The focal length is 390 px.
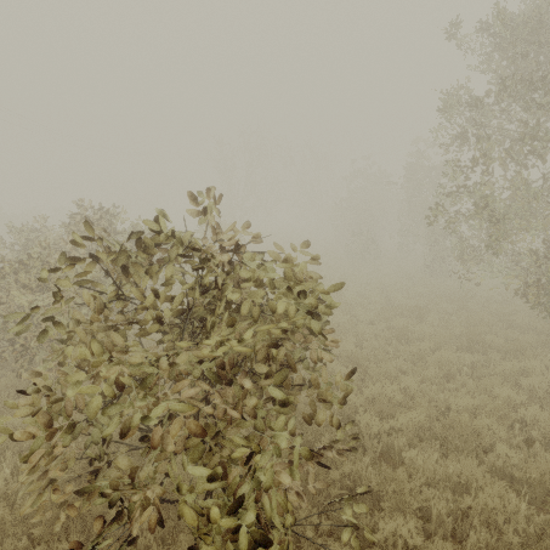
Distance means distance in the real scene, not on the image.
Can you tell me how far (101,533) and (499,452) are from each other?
210 inches

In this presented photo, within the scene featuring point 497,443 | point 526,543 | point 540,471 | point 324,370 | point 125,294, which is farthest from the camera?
point 497,443

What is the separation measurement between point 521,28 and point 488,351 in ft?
25.8

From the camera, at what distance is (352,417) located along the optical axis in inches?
268

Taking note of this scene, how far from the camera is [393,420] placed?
666cm

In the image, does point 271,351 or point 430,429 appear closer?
point 271,351

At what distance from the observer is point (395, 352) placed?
938 centimetres

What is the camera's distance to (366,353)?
9.20m

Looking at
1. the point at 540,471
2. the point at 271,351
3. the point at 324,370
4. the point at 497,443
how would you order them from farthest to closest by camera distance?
the point at 497,443, the point at 540,471, the point at 324,370, the point at 271,351

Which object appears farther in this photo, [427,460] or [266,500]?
[427,460]

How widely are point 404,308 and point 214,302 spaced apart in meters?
9.74

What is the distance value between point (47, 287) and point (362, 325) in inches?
303

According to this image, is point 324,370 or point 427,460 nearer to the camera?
point 324,370

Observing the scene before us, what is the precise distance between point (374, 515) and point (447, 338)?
6.47 metres

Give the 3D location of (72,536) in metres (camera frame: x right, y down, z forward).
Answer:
(-2.08, 2.69, 4.25)

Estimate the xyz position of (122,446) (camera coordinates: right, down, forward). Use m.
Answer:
(-2.17, 2.43, 5.78)

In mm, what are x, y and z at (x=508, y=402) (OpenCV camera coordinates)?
(4294, 2327, 7062)

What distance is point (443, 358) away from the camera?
8624mm

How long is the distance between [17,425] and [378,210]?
29164 mm

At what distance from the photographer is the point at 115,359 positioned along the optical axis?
302cm

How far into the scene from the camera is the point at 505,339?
10400mm
